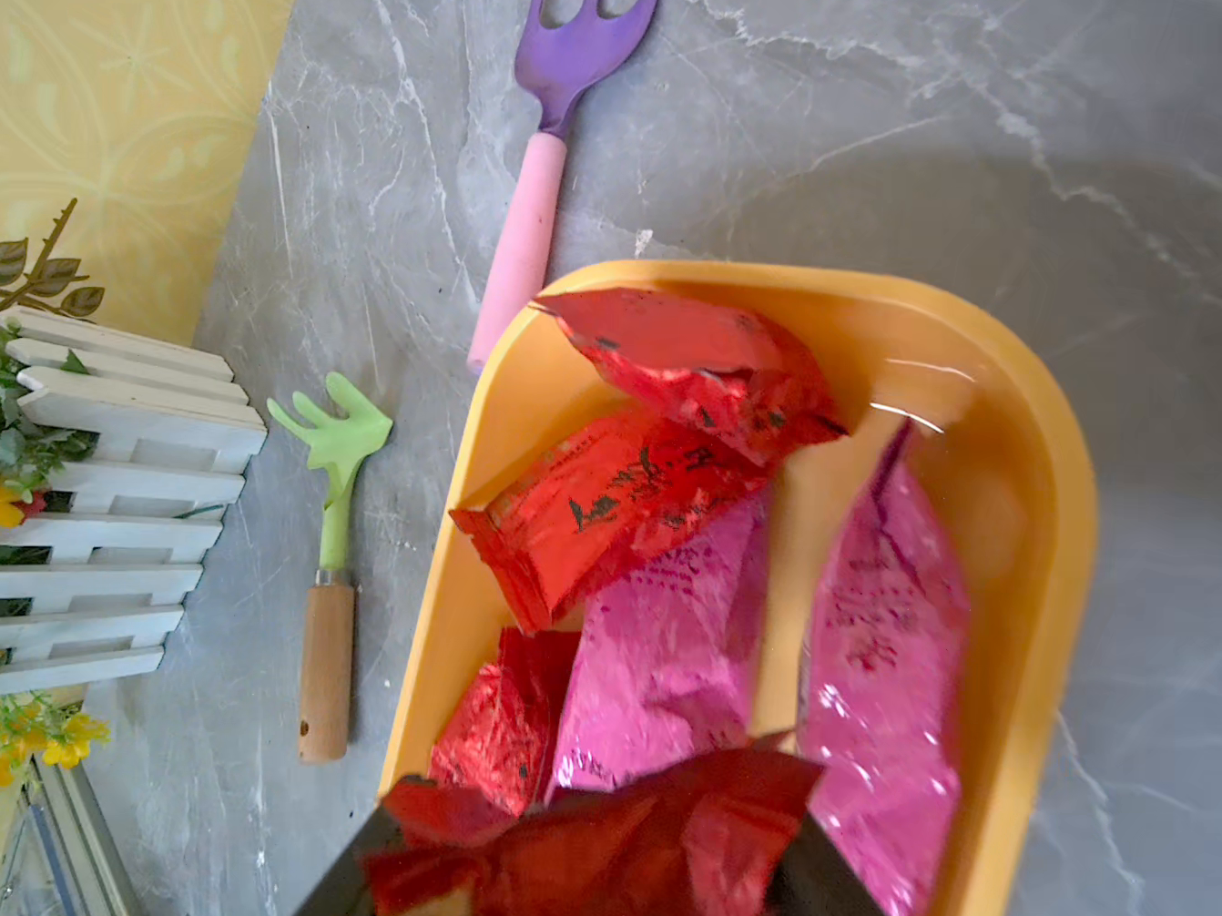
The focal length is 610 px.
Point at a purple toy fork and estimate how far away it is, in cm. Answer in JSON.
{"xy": [565, 57], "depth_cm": 28.3}
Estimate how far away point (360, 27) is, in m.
0.399
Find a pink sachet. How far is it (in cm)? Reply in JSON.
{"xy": [881, 665], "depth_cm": 13.9}
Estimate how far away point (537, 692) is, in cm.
21.3
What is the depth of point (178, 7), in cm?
46.0
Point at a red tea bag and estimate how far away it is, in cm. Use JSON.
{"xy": [493, 752], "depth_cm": 20.7}
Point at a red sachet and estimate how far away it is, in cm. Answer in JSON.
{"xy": [705, 361], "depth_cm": 13.9}
